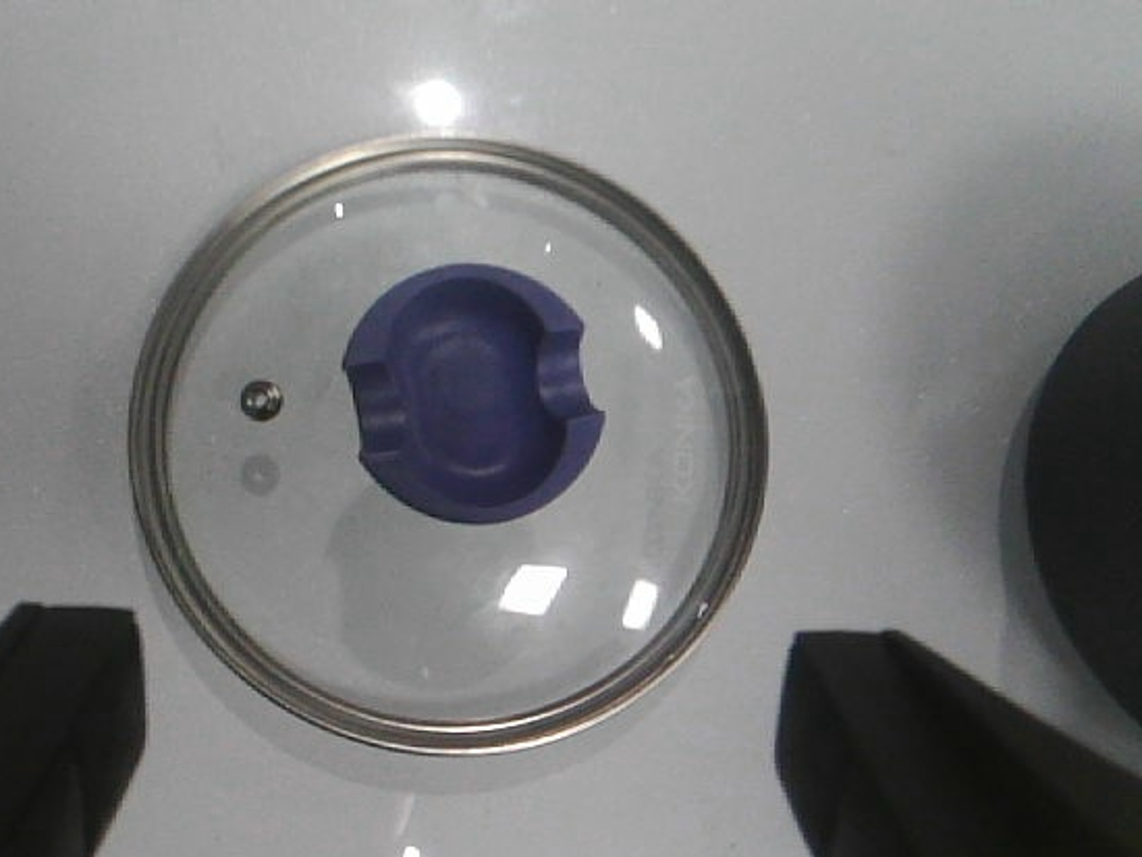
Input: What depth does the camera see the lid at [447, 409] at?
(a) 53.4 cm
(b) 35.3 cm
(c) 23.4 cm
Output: c
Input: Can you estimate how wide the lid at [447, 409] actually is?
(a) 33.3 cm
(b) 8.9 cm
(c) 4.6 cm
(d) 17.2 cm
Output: d
